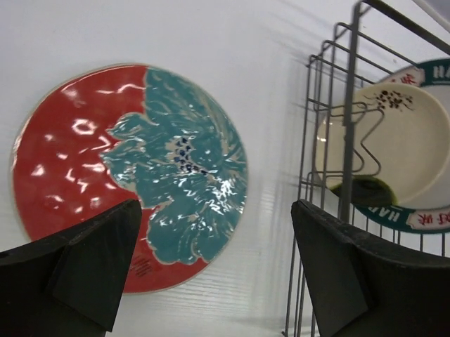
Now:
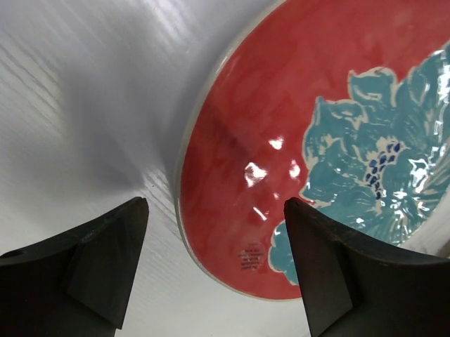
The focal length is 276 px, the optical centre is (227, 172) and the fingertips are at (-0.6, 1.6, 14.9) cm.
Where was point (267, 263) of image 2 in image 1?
[158, 263]
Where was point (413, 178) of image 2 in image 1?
[215, 148]
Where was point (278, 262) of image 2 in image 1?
[167, 257]
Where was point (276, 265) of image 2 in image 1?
[168, 260]
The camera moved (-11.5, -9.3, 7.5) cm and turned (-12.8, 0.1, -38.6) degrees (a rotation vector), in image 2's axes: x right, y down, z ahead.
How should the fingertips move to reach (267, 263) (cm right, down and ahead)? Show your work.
Match in image 1: (158, 263)
Lens distortion: small
With the camera's turn undone = (158, 263) rotated by (12.8, -0.1, 38.6) degrees = (138, 142)
Disparity in x = 138 − 267 = -129 px
Pixels from centre = 138 − 227 = -89 px
Depth = (focal length × move right − pixels from centre × move ahead) ÷ disparity = (276 × (-11.5) − (-89) × 7.5) ÷ (-129) = (-3174 − (-667.5)) ÷ (-129) = -2506.5 ÷ (-129) = 19.4 cm
Right of the camera = (x − centre x) × depth ÷ focal length = (267 − 227) × 19.4 ÷ 276 = 2.8 cm
Down from the camera = (y − centre y) × depth ÷ focal length = (263 − 172) × 19.4 ÷ 276 = 6.4 cm
Offset = (right, down, depth) − fingertips = (2.8, 6.4, 19.4) − (-0.6, 1.6, 14.9) = (3.4, 4.8, 4.5) cm
Between the fingers? no
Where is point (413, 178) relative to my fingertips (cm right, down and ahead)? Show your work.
Match in image 1: (215, 148)
Lens distortion: small
With the camera's turn undone = (215, 148) rotated by (12.8, -0.1, 38.6) degrees = (253, 86)
Disparity in x = 253 − 413 = -160 px
Pixels from centre = 253 − 227 = 26 px
Depth = (focal length × move right − pixels from centre × move ahead) ÷ disparity = (276 × (-11.5) − 26 × 7.5) ÷ (-160) = (-3174 − 195) ÷ (-160) = -3369 ÷ (-160) = 21.1 cm
Right of the camera ≈ 14.4 cm
Down from the camera ≈ 0.5 cm
Offset = (right, down, depth) − fingertips = (14.4, 0.5, 21.1) − (-0.6, 1.6, 14.9) = (15.0, -1.1, 6.2) cm
Between the fingers? no
